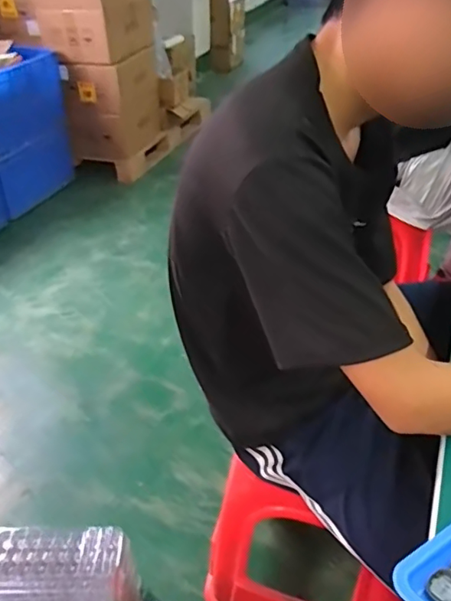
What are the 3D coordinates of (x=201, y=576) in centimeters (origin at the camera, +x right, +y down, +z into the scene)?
(-5.4, 64.3, 114.1)

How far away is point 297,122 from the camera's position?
1.757 ft

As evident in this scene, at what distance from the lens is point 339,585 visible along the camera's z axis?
1.149m

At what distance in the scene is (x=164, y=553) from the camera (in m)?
1.176

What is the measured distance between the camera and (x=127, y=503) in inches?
50.30

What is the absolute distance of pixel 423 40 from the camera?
0.549 meters

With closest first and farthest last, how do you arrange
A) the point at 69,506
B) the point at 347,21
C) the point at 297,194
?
the point at 297,194 < the point at 347,21 < the point at 69,506

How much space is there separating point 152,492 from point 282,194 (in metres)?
1.011

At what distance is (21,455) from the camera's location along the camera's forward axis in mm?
1410

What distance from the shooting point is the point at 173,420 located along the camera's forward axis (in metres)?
1.502

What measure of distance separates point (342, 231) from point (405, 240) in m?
1.156

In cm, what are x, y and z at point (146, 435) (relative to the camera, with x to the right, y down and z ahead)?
(-22.5, 38.6, 144.1)

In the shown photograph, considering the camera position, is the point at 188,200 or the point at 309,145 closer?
the point at 309,145

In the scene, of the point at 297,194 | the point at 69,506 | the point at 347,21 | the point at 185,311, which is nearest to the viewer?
the point at 297,194

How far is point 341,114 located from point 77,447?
3.701 feet

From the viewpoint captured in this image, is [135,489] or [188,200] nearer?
[188,200]

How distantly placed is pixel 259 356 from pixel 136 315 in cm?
131.4

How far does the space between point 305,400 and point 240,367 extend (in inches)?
4.09

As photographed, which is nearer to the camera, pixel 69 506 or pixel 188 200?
pixel 188 200

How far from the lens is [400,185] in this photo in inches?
57.62

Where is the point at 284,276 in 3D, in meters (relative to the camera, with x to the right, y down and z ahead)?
(0.059, -0.021, 0.555)

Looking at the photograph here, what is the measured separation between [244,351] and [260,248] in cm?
19.3

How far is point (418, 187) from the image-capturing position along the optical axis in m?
1.450
